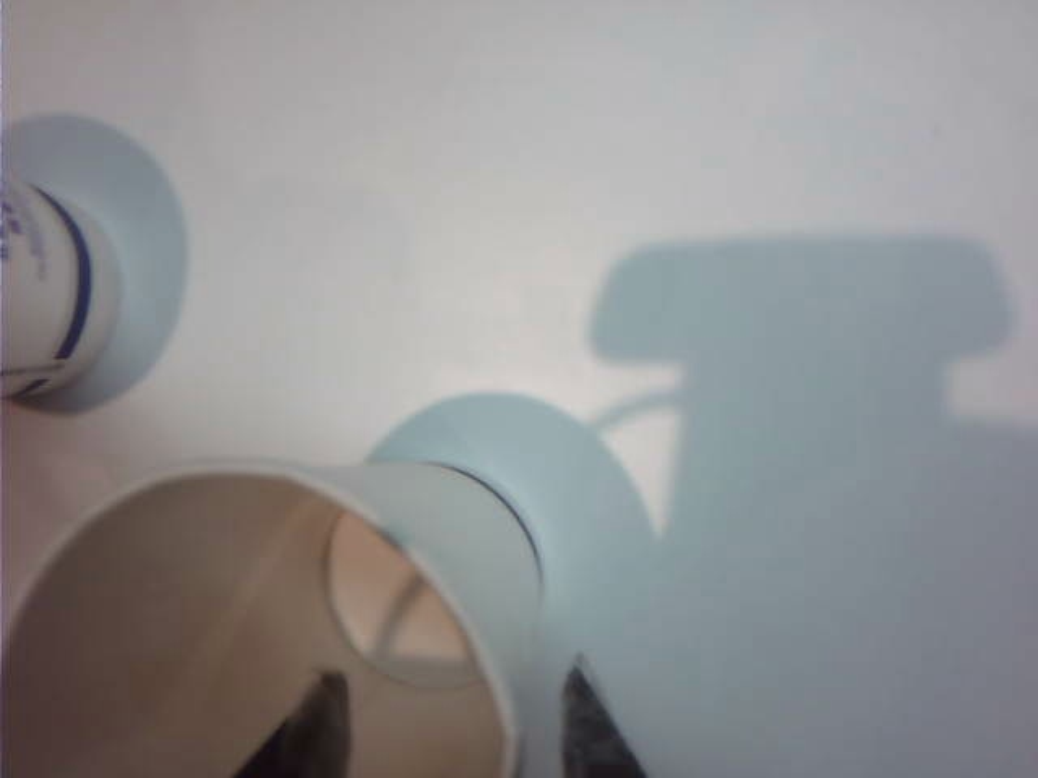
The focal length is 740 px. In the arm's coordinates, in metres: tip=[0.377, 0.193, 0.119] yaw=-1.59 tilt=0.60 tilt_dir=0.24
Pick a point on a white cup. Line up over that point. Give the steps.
White cup: at (59, 282)
Going straight down, the gripper lands at: (551, 555)
Offset right in the picture ~ -0.108 m
Offset up in the picture ~ 0.061 m
Picture right, in the arm's axes = (cos(yaw), sin(yaw)) = (cos(-1.59), sin(-1.59)) = (-0.019, -1.000)
Picture up, in the arm's axes = (-sin(yaw), cos(yaw)) = (1.000, -0.019)
Move = offset right * picture right + offset up * picture up = -0.108 * (-0.019, -1.000) + 0.061 * (1.000, -0.019) = (0.063, 0.107) m
New position = tip + move = (0.377, 0.193) + (0.063, 0.107) = (0.440, 0.300) m
Length of the move = sqrt(0.063**2 + 0.107**2) = 0.124 m
Lined up before the move (within 0.02 m)? 0.124 >= 0.02, so no
